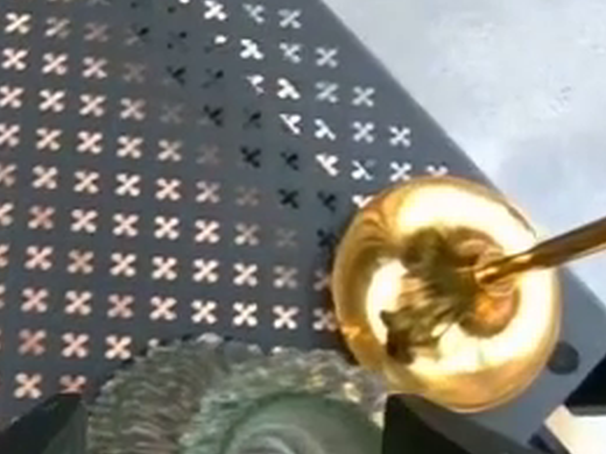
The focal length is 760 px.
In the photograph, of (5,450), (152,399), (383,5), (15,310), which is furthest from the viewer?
(383,5)

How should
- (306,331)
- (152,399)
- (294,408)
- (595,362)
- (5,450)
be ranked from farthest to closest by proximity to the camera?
(595,362)
(306,331)
(152,399)
(294,408)
(5,450)

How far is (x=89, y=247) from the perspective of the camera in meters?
0.20

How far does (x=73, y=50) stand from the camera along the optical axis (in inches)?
8.27

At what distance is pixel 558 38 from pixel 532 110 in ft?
0.55

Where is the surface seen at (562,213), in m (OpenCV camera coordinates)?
(0.454, -0.020, 1.443)

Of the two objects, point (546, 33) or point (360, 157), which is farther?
point (546, 33)

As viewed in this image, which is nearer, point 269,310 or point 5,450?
point 5,450

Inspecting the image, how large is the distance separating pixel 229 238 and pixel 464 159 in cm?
7.7

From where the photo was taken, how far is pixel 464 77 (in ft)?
4.80

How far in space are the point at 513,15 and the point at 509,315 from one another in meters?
1.43

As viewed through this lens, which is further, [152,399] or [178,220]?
[178,220]

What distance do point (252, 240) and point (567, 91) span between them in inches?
56.05

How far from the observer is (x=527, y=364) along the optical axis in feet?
0.71

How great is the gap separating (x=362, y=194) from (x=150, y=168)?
6.1cm

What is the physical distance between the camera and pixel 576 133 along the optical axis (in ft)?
4.92

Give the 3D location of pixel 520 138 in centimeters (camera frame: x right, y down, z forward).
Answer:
(38.3, -15.5, 146.1)

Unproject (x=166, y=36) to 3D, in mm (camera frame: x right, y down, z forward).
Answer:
(-40, -55, 219)

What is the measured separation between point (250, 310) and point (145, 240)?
3.4cm

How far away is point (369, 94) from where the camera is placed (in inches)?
9.14

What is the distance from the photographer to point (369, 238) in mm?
213

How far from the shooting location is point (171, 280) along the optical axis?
0.657 feet

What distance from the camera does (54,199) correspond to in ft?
0.65
